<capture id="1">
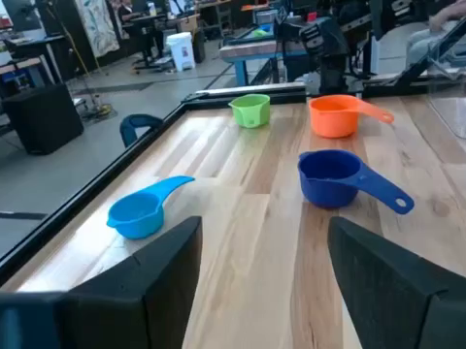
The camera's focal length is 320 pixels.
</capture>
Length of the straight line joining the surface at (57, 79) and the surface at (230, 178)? ~388.7 cm
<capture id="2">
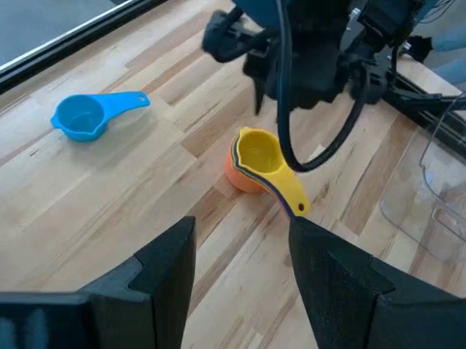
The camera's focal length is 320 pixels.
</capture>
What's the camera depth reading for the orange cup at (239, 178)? ~44.8 cm
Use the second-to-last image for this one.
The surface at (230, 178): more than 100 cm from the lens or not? no
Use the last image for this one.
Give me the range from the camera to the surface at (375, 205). ~53.1 cm
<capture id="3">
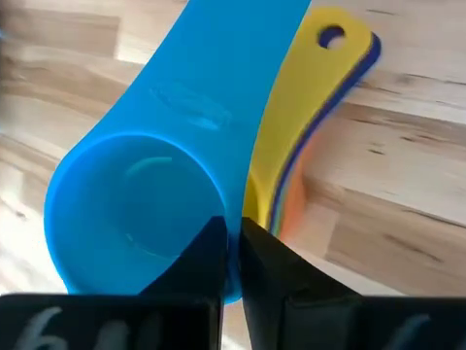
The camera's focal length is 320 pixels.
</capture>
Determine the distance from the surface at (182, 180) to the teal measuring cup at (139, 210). ~2.1 cm
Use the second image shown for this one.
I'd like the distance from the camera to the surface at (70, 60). ~49.9 cm
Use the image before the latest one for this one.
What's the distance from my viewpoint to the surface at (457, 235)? ~54.3 cm
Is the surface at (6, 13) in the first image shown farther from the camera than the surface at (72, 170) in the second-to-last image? yes
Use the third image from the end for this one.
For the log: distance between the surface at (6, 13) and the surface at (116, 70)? ~206.0 cm
